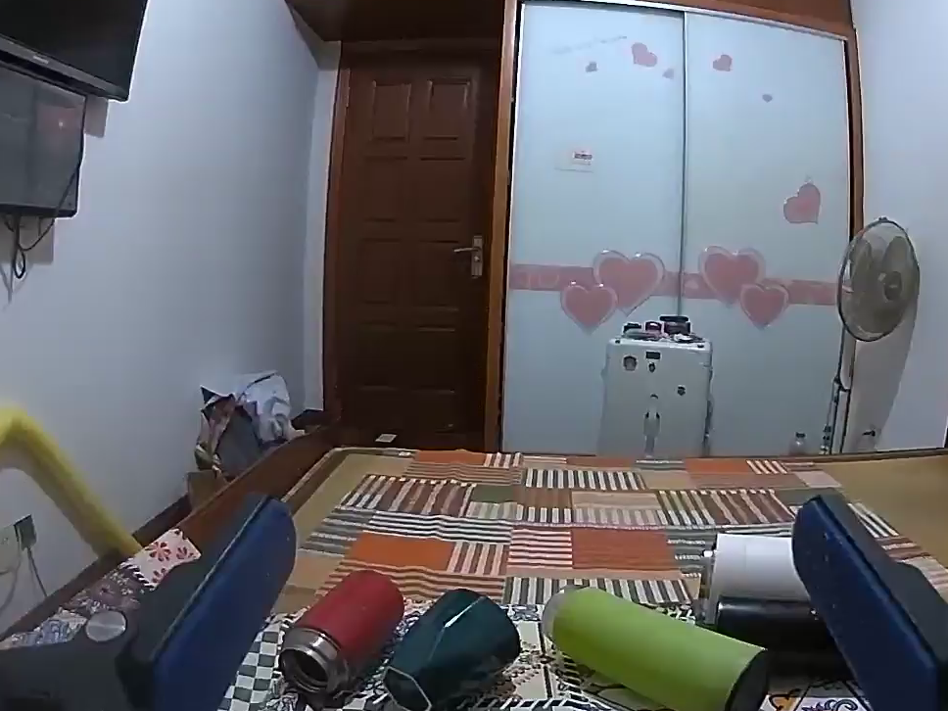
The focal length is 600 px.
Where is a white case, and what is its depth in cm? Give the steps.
Position in the image: (655, 396)
Opposite edges: (604, 393), (709, 400)
Apparent span = √((709 - 604)² + (400 - 393)²) = 105 px
Actual span ≈ 36.2 cm
Depth = focal length × actual span / apparent span = 600 × 36.2 / 105 = 206.9 cm
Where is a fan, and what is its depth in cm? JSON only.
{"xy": [876, 283], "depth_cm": 182.4}
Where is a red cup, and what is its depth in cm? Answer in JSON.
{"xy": [342, 636], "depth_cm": 36.4}
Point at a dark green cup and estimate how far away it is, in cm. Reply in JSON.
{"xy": [450, 648], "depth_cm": 35.1}
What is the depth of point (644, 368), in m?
2.00
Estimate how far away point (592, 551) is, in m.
1.01
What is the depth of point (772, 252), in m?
2.34
